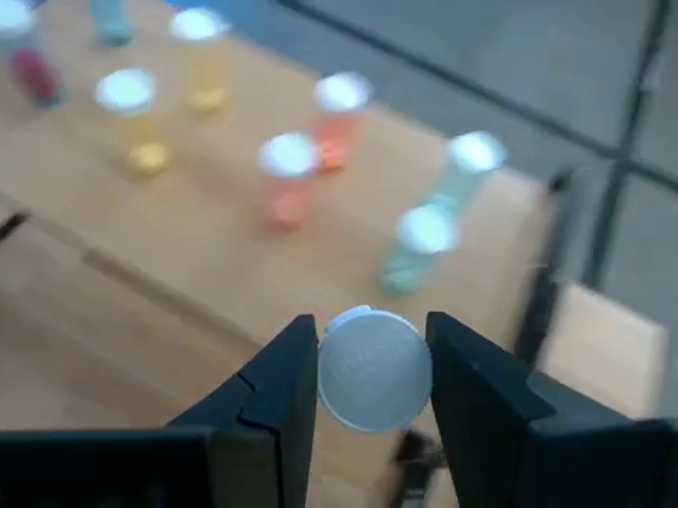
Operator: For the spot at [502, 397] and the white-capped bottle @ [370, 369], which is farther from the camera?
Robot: That's the white-capped bottle @ [370, 369].
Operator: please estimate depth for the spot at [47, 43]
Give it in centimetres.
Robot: 32.7 centimetres, roughly.
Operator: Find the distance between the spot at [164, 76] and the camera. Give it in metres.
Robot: About 0.332 metres.
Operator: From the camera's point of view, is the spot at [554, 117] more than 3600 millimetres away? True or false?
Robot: False
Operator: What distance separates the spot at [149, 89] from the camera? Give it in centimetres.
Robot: The spot at [149, 89] sits about 23.9 centimetres away.
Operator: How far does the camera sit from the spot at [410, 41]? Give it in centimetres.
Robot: Looks like 184.9 centimetres.
